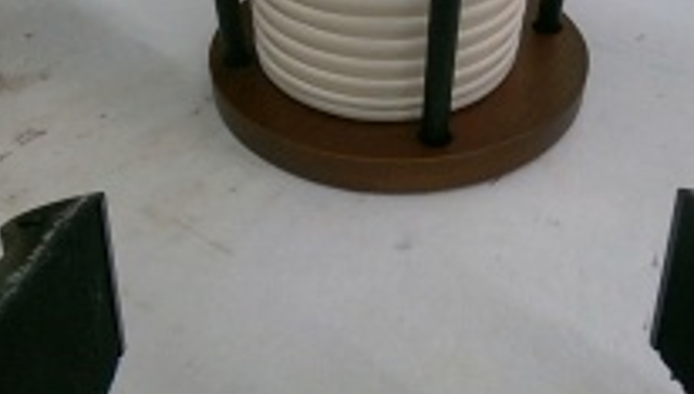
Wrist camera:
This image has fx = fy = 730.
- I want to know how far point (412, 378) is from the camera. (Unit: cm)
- 14.1 cm.
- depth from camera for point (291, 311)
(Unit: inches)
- 6.1 in.
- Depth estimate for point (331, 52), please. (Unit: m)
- 0.178 m.
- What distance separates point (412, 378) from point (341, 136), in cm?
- 6.7 cm.
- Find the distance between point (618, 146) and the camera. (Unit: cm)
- 19.6 cm.
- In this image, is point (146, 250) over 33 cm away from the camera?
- No.
